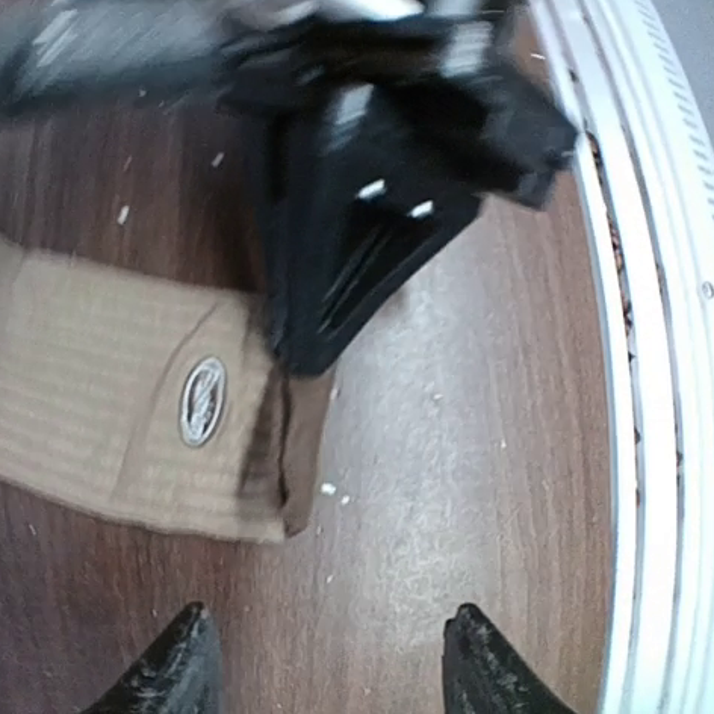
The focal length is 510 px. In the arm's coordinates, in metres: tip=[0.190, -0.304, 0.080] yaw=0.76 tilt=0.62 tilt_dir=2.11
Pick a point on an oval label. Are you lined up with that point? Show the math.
Oval label: pixel (203, 395)
Where the gripper would land, going straight down: (296, 560)
Gap right in the picture ≈ -0.033 m
Gap up in the picture ≈ 0.056 m
Picture right, in the arm's axes = (cos(yaw), sin(yaw)) = (cos(0.76), sin(0.76)) = (0.725, 0.689)
Picture up, in the arm's axes = (-sin(yaw), cos(yaw)) = (-0.689, 0.725)
Move = gap right * picture right + gap up * picture up = -0.033 * (0.725, 0.689) + 0.056 * (-0.689, 0.725) = (-0.063, 0.018) m
Goal = tip + move = (0.190, -0.304) + (-0.063, 0.018) = (0.127, -0.286) m
Distance to move = sqrt((-0.063)^2 + 0.018^2) = 0.066 m
Lined up (within 0.02 m)? 0.066 >= 0.02, so no
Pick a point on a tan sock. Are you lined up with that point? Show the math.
Tan sock: pixel (46, 372)
Where the gripper would land, going straight down: (296, 560)
Gap right in the picture ≈ -0.089 m
Gap up in the picture ≈ 0.061 m
Picture right, in the arm's axes = (cos(yaw), sin(yaw)) = (cos(0.76), sin(0.76)) = (0.725, 0.689)
Picture up, in the arm's axes = (-sin(yaw), cos(yaw)) = (-0.689, 0.725)
Move = gap right * picture right + gap up * picture up = -0.089 * (0.725, 0.689) + 0.061 * (-0.689, 0.725) = (-0.107, -0.017) m
Goal = tip + move = (0.190, -0.304) + (-0.107, -0.017) = (0.083, -0.321) m
Distance to move = sqrt((-0.107)^2 + (-0.017)^2) = 0.108 m
Lined up (within 0.02 m)? 0.108 >= 0.02, so no
